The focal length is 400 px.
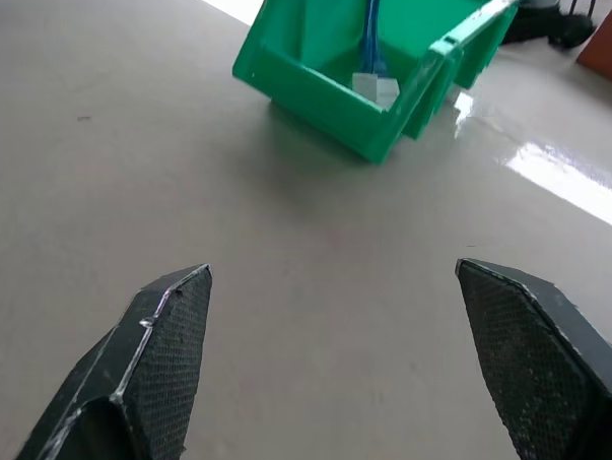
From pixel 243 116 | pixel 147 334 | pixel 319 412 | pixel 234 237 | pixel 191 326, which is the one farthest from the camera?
pixel 243 116

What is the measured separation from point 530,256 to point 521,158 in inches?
3.53

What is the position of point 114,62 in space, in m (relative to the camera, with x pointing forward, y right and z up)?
(0.303, -0.148, 0.129)

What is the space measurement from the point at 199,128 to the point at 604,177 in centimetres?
29.0

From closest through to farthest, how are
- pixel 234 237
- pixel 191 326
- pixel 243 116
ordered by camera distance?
pixel 191 326
pixel 234 237
pixel 243 116

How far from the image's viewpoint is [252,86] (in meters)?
0.277

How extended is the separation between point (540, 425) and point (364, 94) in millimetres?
241

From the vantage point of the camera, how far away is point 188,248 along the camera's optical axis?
8.35 inches

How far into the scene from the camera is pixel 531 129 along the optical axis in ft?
1.033

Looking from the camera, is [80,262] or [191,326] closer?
[191,326]

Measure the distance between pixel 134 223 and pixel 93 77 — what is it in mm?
145

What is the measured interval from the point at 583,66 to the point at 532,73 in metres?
0.071

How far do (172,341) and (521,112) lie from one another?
13.65 inches

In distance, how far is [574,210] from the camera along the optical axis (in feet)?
0.860

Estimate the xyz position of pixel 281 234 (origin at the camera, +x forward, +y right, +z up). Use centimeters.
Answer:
(22.4, -1.4, -0.2)

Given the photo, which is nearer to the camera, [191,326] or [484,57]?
[191,326]

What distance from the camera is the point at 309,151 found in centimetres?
26.7

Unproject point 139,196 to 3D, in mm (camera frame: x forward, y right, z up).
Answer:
(230, -96, 19)

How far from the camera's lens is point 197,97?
0.289 metres

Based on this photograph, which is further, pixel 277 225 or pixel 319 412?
pixel 277 225

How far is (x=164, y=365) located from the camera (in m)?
0.070

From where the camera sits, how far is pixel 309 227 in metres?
0.229

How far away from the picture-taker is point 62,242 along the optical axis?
20.6cm
